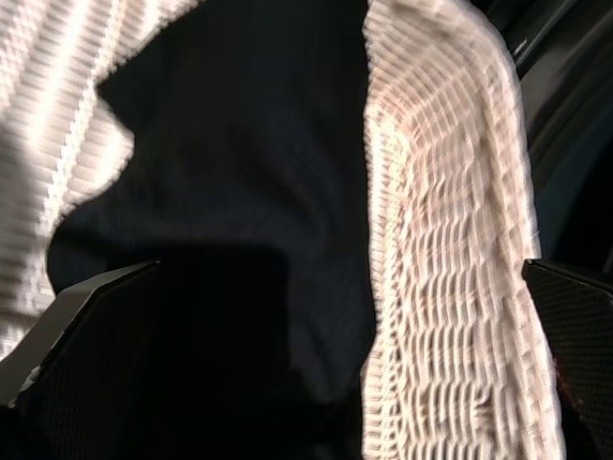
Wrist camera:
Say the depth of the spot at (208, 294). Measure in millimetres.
About 105 mm.
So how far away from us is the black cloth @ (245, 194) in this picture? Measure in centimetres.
About 12 cm.
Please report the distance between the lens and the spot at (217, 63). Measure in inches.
About 5 in.
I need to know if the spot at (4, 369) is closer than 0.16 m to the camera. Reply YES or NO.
YES.
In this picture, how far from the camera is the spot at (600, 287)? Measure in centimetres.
About 8 cm.
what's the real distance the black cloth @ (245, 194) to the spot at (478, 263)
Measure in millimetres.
About 126 mm.
